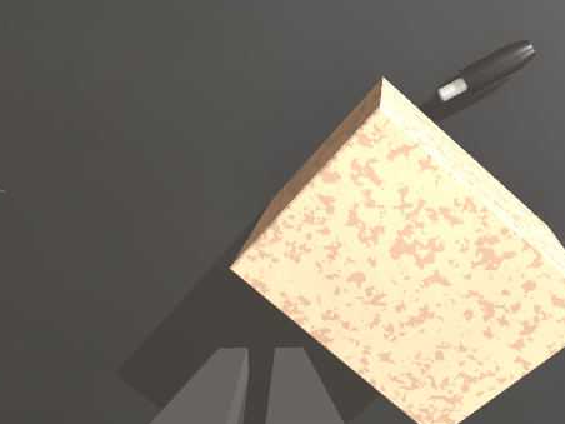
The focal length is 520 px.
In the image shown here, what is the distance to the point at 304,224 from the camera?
169 millimetres

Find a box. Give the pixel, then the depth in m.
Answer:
(416,265), 0.167 m

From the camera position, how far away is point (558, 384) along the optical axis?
0.832ft

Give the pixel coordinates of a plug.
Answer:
(490, 69)

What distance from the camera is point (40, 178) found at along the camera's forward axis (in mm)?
268

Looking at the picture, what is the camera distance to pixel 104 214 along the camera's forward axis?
0.269 metres

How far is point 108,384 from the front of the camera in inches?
12.21

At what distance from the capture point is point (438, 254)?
0.539 ft

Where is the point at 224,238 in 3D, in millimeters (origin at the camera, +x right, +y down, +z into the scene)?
(-29, 13, 260)

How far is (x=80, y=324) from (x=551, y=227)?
0.249 m

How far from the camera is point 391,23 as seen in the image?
20.8cm

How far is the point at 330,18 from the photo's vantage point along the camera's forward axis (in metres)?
0.212

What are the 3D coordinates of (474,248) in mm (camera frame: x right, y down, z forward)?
(60, 11, 161)
